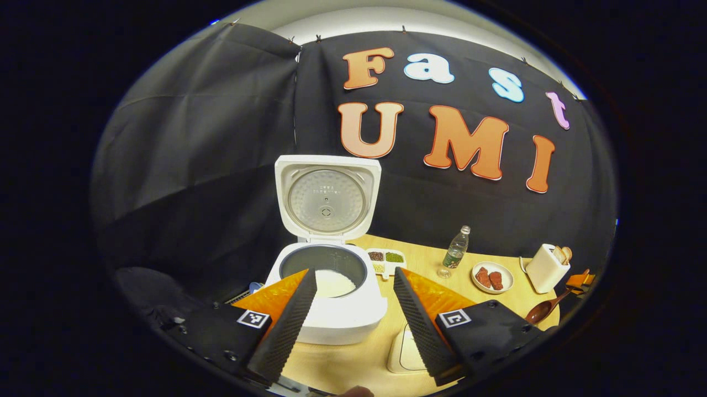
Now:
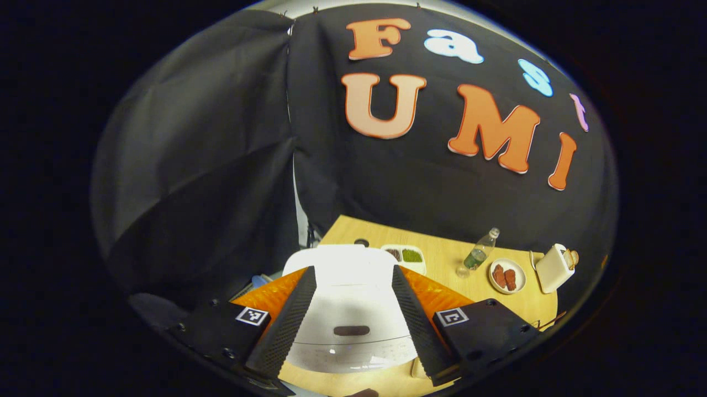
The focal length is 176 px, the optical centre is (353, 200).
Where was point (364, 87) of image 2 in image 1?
[355, 115]
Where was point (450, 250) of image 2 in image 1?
[432, 255]
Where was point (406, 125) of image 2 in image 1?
[388, 147]
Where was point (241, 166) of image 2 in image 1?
[252, 177]
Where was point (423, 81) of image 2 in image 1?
[401, 107]
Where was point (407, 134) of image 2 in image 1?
[389, 154]
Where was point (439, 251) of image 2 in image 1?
[421, 254]
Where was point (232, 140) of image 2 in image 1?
[247, 154]
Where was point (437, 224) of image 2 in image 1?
[420, 232]
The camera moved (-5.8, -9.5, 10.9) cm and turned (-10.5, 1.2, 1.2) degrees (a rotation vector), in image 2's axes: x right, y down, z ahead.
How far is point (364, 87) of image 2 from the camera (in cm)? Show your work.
In image 1: (355, 115)
Lens distortion: too large to triangulate
Depth ≈ 56.9 cm
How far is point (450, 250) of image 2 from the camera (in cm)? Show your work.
In image 1: (432, 255)
Lens distortion: too large to triangulate
Depth ≈ 59.4 cm
